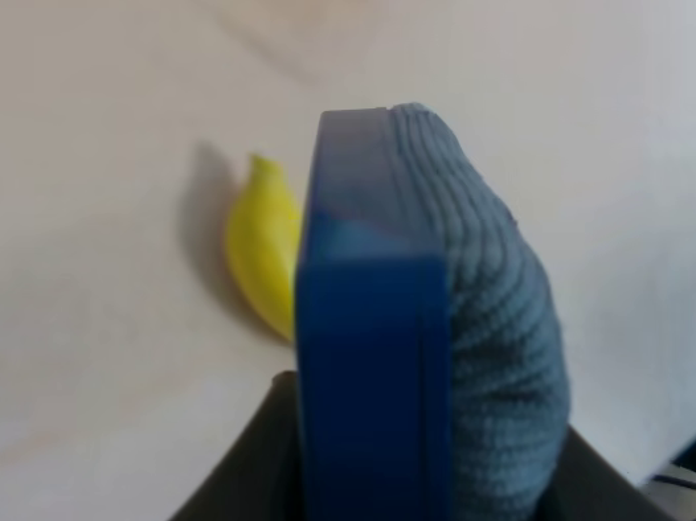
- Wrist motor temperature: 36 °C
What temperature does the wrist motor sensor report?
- 36 °C
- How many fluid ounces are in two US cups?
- Two US cups contain 16 US fluid ounces.
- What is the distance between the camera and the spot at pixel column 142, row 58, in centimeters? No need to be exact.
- 29 cm
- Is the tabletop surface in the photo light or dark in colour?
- Light
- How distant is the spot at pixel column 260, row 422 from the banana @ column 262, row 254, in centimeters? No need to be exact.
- 20 cm
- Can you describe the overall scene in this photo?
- A smooth blue boxy shape and a grey-blue ribbed, fabric-like object fill the foreground, with dark shapes on either side at the bottom. Behind them, a yellow banana lies on a pale surface. The background is somewhat blurry.
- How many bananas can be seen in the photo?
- One
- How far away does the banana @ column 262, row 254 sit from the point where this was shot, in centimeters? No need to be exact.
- 29 cm
